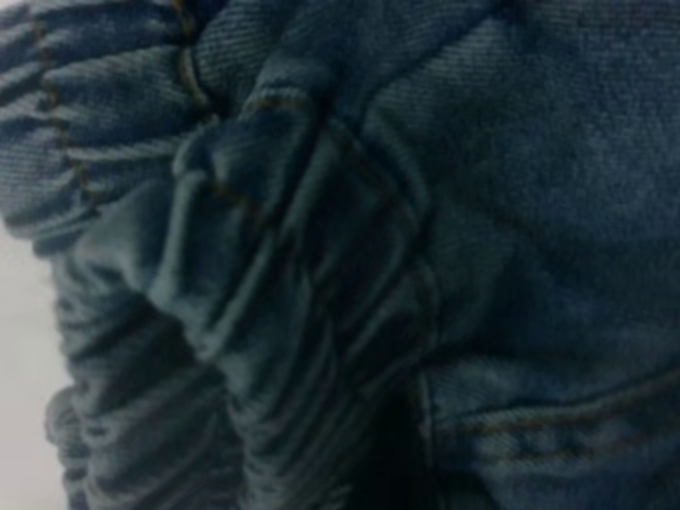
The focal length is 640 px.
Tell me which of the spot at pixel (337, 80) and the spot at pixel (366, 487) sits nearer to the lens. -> The spot at pixel (366, 487) sits closer.
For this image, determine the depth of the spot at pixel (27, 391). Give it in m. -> The spot at pixel (27, 391) sits about 0.178 metres away.
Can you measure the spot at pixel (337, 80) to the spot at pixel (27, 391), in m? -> Roughly 0.125 metres in a straight line.
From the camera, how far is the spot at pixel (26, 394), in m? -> Roughly 0.179 metres from the viewpoint.
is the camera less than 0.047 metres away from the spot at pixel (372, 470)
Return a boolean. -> False
